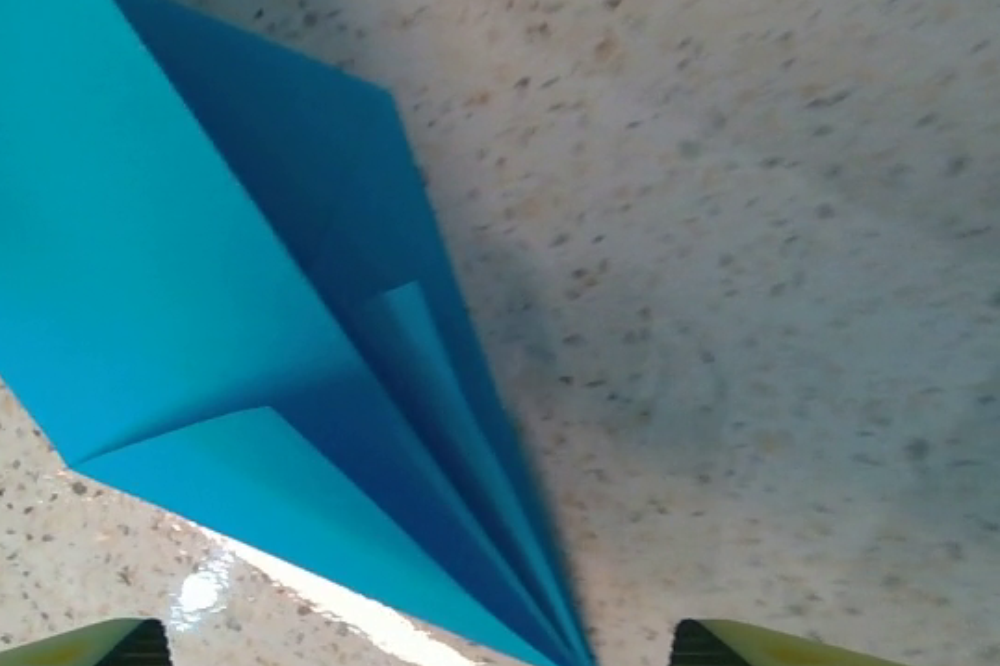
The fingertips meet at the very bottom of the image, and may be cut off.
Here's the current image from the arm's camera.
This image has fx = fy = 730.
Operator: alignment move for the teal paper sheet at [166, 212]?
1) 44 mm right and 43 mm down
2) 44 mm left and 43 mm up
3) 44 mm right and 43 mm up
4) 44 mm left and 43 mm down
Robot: 2
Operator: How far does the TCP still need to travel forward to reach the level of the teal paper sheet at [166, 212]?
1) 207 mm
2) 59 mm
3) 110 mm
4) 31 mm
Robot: 2
